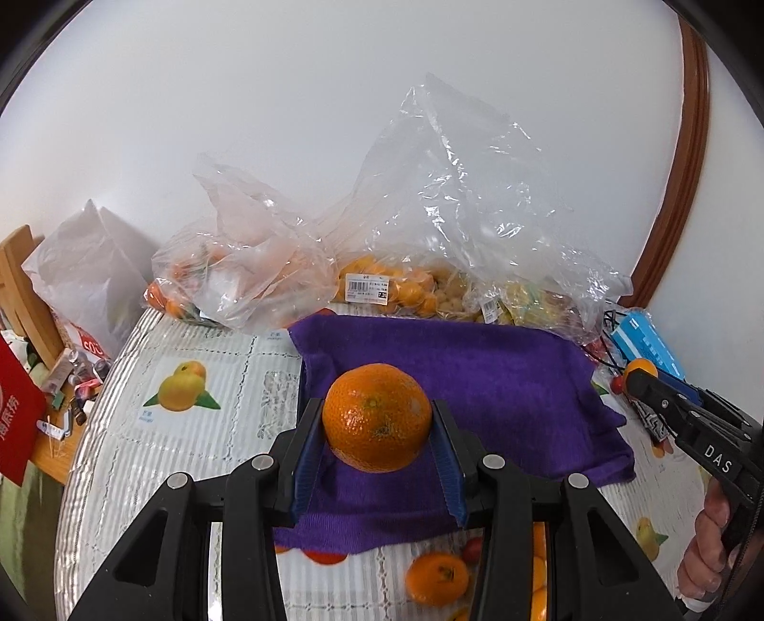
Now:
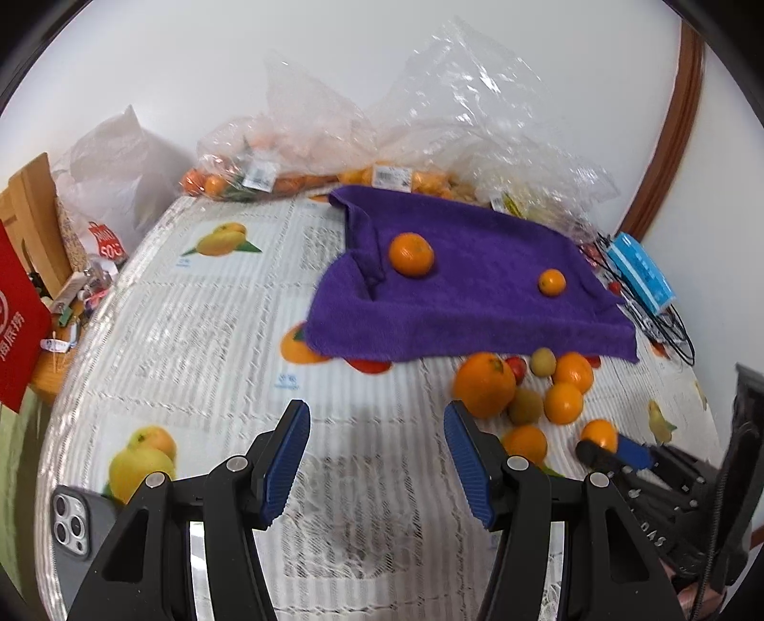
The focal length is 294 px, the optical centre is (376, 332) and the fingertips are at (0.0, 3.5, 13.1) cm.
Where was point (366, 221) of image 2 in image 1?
[327, 372]
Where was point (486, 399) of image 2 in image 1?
[433, 599]
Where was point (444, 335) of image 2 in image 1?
[399, 534]
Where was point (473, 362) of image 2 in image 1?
[424, 567]
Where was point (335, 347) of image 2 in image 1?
[292, 540]
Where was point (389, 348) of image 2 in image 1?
[343, 545]
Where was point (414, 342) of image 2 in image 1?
[368, 539]
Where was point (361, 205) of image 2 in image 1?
[323, 346]
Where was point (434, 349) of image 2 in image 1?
[391, 540]
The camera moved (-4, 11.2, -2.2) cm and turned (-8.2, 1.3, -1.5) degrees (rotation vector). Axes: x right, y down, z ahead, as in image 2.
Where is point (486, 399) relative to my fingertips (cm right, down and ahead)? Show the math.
Same point in image 1: (433, 599)
Lens distortion: too large to triangulate
Depth ~ 17.4 cm
Right of the camera ~ 7.0 cm
Down from the camera ~ 4.3 cm
Offset = (right, down, depth) - fingertips = (7.0, 4.3, 17.4) - (0.0, 3.5, 13.1) = (7.0, 0.8, 4.3) cm
If I closed now, would that point be between the fingertips? no
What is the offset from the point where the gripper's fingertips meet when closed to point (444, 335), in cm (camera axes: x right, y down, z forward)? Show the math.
Same point in image 1: (399, 534)
Lens distortion: too large to triangulate
Depth ~ 20.9 cm
Right of the camera = (x - centre x) * depth / focal length = (444 - 376) * 20.9 / 294 = 4.8 cm
Down from the camera = (y - centre y) * depth / focal length = (335 - 332) * 20.9 / 294 = 0.2 cm
Offset = (right, down, depth) - fingertips = (4.8, 0.2, 20.9) - (0.0, 3.5, 13.1) = (4.8, -3.3, 7.8) cm
If I closed now, would that point be between the fingertips? no
